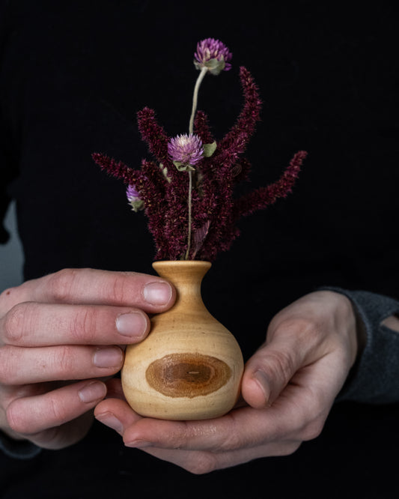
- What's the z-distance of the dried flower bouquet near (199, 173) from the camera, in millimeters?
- About 375 mm.
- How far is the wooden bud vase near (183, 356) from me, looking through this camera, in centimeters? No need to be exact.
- Maybe 34 cm.
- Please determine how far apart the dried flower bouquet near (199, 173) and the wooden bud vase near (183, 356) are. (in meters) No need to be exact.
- Straight line: 0.10 m.
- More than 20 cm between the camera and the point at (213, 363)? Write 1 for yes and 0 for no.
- 1
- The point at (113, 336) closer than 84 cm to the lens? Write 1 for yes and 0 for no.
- 1
